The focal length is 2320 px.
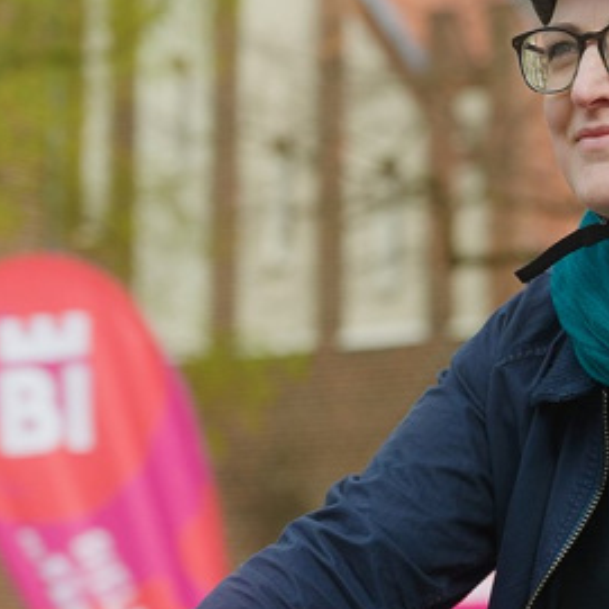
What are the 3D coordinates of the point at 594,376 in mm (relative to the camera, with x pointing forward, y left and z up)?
(2993, -375, -93)

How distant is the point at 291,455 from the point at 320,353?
4.01 feet

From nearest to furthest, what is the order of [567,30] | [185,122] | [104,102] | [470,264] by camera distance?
[567,30] < [104,102] < [470,264] < [185,122]

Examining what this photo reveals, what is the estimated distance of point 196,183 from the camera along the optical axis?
17.0 meters

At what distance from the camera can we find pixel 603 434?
3.01m

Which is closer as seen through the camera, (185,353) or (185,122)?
(185,353)

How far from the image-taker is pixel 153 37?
15.1 meters

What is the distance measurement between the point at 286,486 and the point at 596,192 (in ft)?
75.9

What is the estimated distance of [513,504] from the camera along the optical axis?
306 cm

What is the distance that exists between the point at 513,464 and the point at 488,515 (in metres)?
0.08

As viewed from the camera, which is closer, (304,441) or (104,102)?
(104,102)

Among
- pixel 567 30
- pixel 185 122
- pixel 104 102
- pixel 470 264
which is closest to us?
pixel 567 30

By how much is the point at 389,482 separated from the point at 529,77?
0.58 m

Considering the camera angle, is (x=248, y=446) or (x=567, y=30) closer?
(x=567, y=30)

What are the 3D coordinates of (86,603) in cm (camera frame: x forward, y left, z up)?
(936, 88, -121)

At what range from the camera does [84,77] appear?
1493cm

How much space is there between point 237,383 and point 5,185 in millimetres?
2713

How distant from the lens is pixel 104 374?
990cm

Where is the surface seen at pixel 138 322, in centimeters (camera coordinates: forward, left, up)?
(998, 71, -8)

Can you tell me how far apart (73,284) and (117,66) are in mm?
4977

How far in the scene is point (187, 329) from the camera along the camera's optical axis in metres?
19.3

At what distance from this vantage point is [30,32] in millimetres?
14436

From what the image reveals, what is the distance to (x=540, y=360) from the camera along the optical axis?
3151 mm
